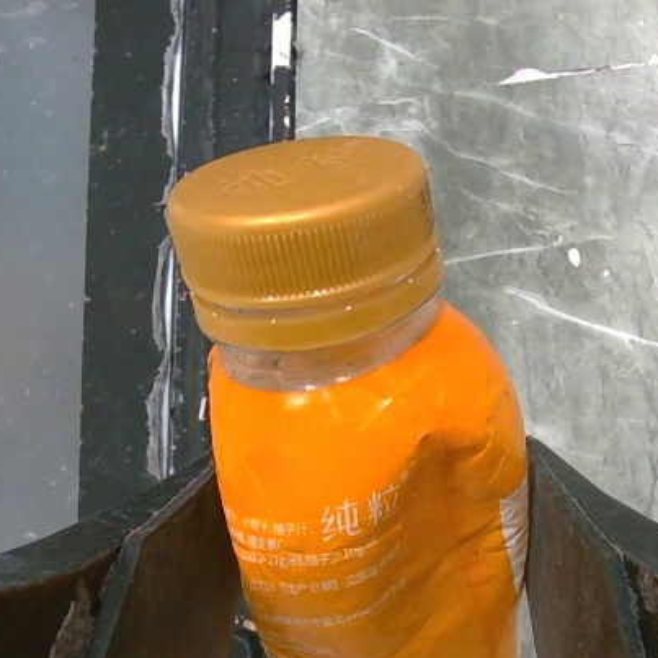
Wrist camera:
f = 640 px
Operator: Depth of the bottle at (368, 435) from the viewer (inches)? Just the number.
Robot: 3.7
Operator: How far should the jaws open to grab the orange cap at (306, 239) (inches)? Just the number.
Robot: 1.4
